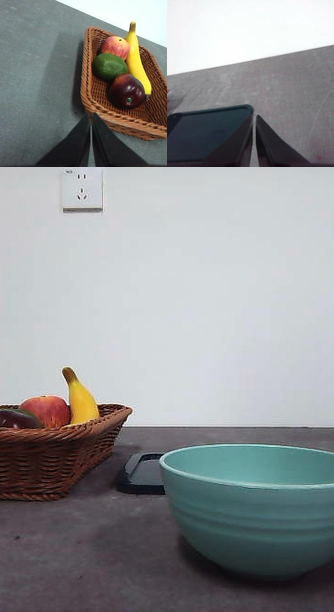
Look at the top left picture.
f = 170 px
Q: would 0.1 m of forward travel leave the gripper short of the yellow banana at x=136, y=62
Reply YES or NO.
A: YES
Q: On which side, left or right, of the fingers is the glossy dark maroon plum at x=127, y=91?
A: right
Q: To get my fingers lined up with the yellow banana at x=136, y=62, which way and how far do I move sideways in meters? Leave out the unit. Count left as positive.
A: -0.11
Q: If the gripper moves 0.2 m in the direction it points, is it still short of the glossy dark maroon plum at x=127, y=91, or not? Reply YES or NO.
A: NO
